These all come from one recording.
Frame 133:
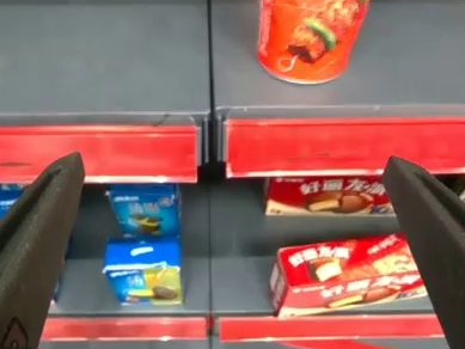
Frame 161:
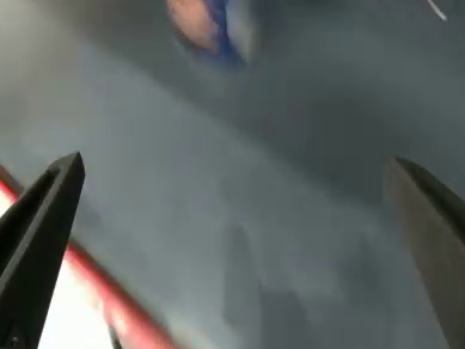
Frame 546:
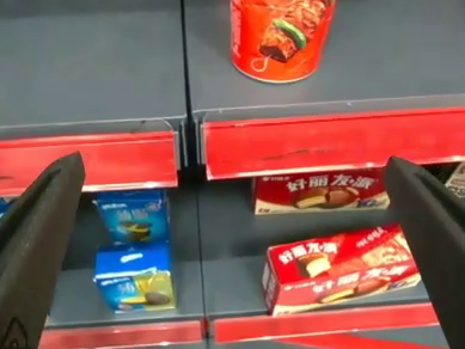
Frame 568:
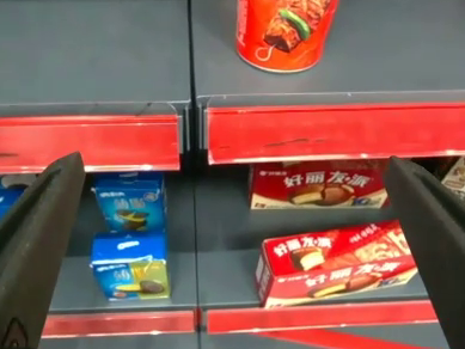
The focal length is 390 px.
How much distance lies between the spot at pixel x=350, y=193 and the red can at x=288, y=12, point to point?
499 mm

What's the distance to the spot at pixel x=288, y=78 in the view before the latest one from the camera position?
280 mm

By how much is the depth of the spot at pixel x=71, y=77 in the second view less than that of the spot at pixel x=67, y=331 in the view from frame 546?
209 mm

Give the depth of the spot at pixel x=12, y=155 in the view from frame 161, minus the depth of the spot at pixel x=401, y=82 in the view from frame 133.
43 mm

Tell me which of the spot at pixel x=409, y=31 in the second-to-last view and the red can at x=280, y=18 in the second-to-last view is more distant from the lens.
the spot at pixel x=409, y=31 in the second-to-last view

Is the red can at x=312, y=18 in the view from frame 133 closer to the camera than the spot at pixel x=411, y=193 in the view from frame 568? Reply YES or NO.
NO

